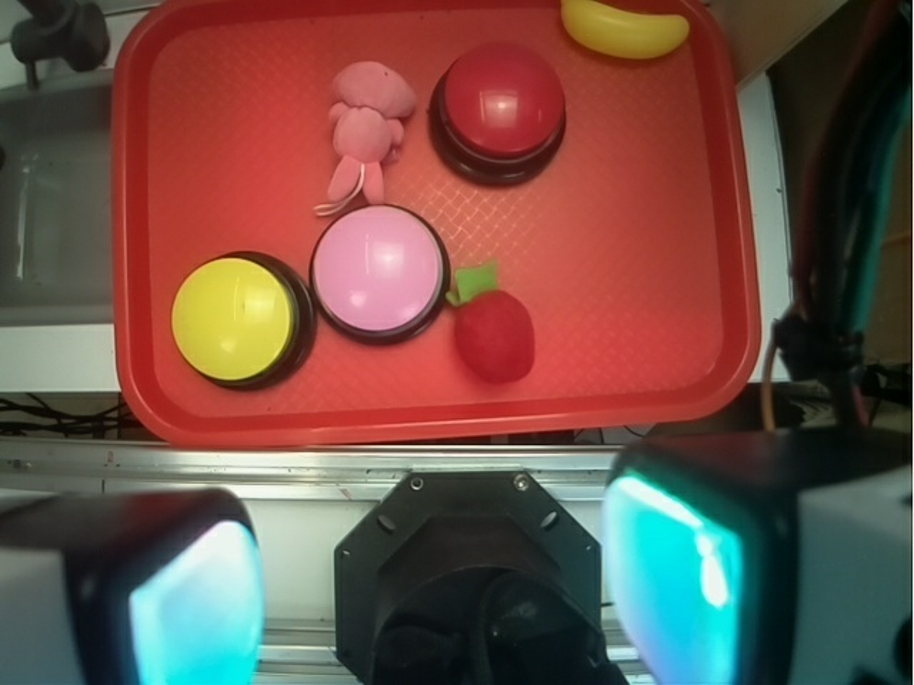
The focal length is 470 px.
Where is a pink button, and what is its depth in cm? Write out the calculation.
Position in the image: (379, 267)
Endpoints: (331, 321), (427, 225)
Apparent span = √((427 - 331)² + (321 - 225)²) = 136 px
Actual span ≈ 7.8 cm
Distance from the camera = focal length × actual span / apparent span = 470 × 7.8 / 136 = 27.0 cm
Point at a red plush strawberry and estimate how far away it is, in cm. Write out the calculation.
Position in the image: (494, 336)
Endpoints: (478, 269), (506, 382)
Apparent span = √((506 - 478)² + (382 - 269)²) = 116 px
Actual span ≈ 6.8 cm
Distance from the camera = focal length × actual span / apparent span = 470 × 6.8 / 116 = 27.6 cm
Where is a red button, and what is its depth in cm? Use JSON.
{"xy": [497, 104], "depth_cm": 26.2}
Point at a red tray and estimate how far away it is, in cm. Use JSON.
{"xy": [629, 284], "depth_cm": 29.8}
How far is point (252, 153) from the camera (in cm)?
29.2
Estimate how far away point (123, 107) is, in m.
0.280
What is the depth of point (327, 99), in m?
0.294
